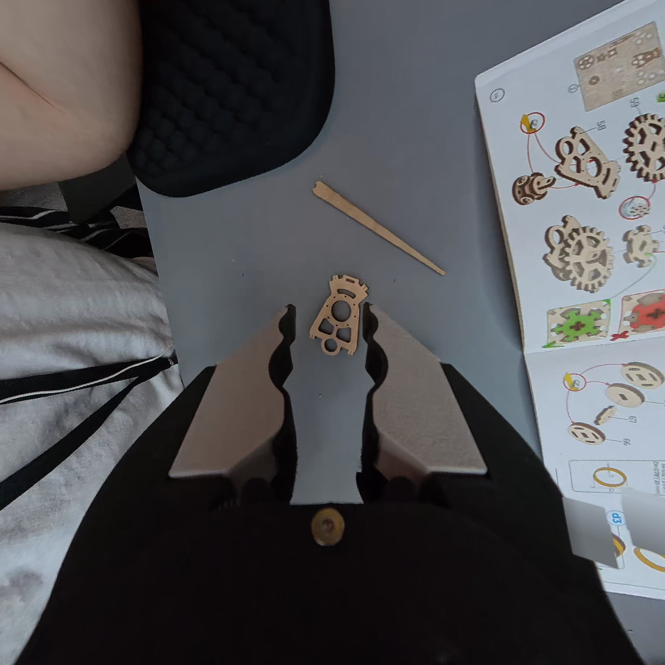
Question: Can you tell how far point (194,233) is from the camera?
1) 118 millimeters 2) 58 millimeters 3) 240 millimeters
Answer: 3)

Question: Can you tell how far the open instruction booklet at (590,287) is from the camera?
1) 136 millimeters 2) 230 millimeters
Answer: 1)

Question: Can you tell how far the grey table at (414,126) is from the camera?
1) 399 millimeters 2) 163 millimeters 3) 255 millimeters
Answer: 2)

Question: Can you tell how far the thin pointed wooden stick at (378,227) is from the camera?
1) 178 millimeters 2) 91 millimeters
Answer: 1)

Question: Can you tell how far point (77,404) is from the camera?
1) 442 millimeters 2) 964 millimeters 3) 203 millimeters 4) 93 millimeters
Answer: 3)

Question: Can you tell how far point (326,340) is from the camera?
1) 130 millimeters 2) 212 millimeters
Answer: 2)

